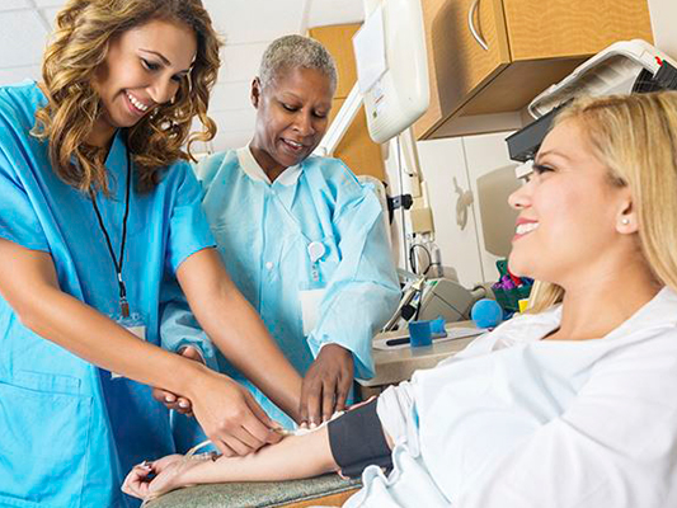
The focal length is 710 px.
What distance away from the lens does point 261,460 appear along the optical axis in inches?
43.0

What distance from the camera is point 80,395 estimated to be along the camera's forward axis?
1.16 m

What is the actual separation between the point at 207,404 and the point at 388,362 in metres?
0.48

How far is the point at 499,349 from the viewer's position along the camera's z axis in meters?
0.98

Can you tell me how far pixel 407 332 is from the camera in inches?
87.3

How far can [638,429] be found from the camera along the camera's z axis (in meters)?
0.70

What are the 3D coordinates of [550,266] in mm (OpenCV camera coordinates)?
(285, 16, 967)

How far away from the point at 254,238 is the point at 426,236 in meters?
1.24

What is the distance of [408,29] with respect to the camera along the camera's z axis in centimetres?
168

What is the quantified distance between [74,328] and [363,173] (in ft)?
9.63

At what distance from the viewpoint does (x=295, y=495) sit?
3.23ft

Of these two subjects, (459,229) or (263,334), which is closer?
(263,334)

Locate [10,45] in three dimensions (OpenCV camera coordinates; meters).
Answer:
(-1.84, -1.18, 3.97)

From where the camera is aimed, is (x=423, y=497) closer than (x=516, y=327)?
Yes

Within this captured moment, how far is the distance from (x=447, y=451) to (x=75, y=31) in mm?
903

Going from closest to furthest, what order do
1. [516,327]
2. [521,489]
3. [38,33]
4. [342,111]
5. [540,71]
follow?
1. [521,489]
2. [516,327]
3. [540,71]
4. [342,111]
5. [38,33]

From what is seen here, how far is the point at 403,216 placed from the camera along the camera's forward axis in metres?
2.76

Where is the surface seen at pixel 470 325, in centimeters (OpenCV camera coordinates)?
(39, 21, 213)

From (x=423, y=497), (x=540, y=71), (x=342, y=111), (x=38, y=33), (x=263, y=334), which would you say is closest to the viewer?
(x=423, y=497)

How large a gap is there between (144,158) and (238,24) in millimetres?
2895

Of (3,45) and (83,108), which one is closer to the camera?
(83,108)

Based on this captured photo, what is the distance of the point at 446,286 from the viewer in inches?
92.9

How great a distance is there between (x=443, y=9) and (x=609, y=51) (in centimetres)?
70
